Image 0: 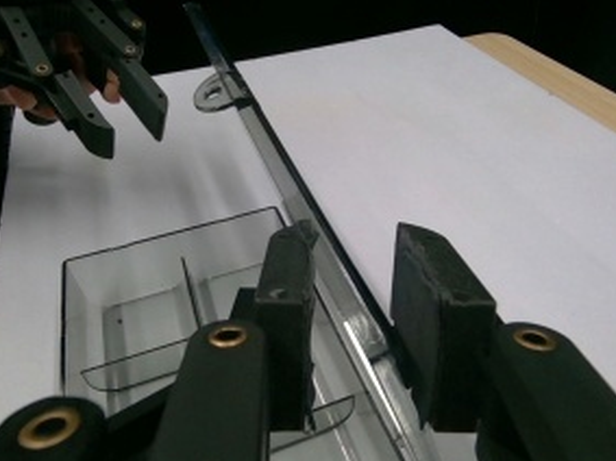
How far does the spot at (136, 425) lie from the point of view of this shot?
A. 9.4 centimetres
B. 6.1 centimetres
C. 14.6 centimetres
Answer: B.
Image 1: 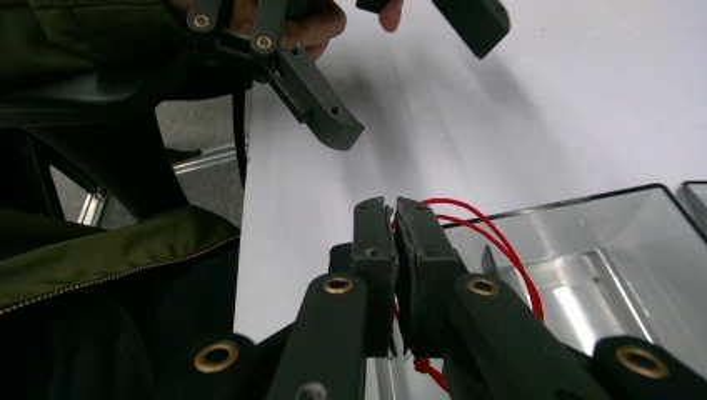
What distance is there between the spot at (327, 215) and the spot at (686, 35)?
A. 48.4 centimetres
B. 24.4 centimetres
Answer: B.
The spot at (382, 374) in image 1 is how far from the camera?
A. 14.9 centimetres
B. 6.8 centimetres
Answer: A.
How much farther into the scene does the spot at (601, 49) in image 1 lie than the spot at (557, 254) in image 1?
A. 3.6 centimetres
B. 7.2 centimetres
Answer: B.
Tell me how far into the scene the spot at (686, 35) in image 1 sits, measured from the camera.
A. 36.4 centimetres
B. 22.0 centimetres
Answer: B.
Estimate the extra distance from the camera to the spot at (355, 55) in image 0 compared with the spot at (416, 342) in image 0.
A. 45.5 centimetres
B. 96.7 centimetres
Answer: A.
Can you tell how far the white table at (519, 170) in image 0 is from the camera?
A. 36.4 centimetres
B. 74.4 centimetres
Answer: A.
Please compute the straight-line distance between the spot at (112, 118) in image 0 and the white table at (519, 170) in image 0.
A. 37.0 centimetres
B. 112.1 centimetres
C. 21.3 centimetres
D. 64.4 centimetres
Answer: A.
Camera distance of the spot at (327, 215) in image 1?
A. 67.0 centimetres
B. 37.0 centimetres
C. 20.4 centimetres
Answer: C.
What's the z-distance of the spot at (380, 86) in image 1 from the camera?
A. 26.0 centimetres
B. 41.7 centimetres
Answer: A.
